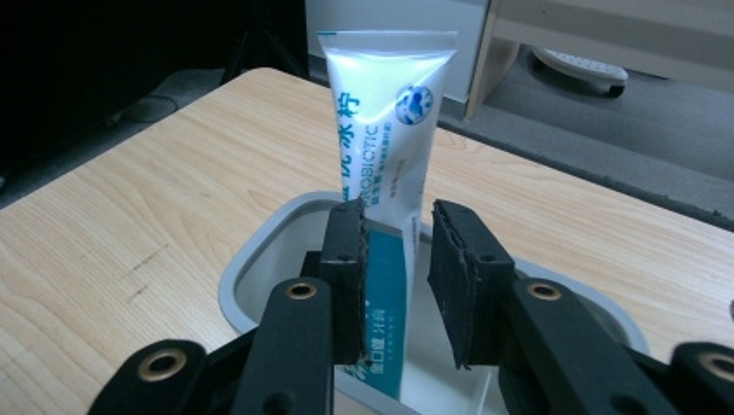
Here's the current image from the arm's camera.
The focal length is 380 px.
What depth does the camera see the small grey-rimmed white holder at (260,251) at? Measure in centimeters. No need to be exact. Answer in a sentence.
It's about 16 cm away.
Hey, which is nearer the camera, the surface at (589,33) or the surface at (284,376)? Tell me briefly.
The surface at (284,376).
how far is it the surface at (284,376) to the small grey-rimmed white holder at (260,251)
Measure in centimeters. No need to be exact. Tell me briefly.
Roughly 11 cm.
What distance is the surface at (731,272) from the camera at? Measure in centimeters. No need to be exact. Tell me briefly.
About 29 cm from the camera.
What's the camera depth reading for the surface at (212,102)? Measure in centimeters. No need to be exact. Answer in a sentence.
It's roughly 44 cm from the lens.
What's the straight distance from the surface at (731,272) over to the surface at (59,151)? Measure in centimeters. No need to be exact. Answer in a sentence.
It's about 178 cm.
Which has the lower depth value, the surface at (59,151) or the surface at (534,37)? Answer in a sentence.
The surface at (534,37) is in front.
